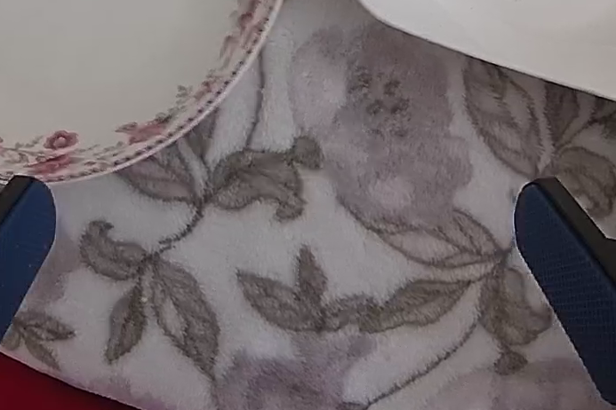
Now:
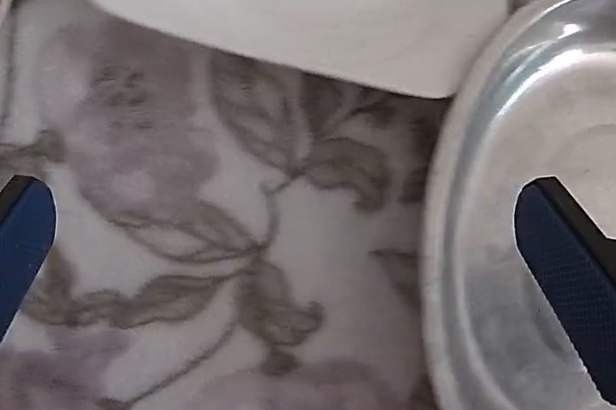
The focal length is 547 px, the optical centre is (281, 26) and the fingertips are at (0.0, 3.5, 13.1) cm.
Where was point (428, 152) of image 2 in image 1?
out of view
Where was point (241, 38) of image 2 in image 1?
[494, 48]
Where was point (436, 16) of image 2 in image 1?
out of view
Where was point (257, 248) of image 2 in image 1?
[502, 253]
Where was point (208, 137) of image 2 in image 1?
[463, 145]
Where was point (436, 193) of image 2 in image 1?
out of view
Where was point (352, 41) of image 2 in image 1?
[589, 54]
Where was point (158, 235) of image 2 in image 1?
[413, 241]
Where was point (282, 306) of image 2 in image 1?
[519, 308]
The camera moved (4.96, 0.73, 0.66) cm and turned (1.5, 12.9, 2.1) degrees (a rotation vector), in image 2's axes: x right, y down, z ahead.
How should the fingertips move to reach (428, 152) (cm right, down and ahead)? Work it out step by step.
In image 1: out of view, so can't triangulate
Depth ≈ 19.7 cm
Right of the camera ≈ 5.6 cm
Down from the camera ≈ 4.8 cm
Offset = (right, down, depth) - fingertips = (5.6, 4.8, 19.7) - (0.0, 3.5, 13.1) = (5.6, 1.3, 6.6) cm
Is that point where the fingertips would close? no
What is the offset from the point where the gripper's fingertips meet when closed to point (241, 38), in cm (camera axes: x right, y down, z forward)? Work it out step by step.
In image 1: (494, 48)
Lens distortion: too large to triangulate
Depth ≈ 18.5 cm
Right of the camera = (x - centre x) · depth / focal length = (241 - 281) · 18.5 / 547 = -1.4 cm
Down from the camera = (y - centre y) · depth / focal length = (38 - 26) · 18.5 / 547 = 0.4 cm
Offset = (right, down, depth) - fingertips = (-1.4, 0.4, 18.5) - (0.0, 3.5, 13.1) = (-1.4, -3.1, 5.4) cm
Is that point where the fingertips would close? no
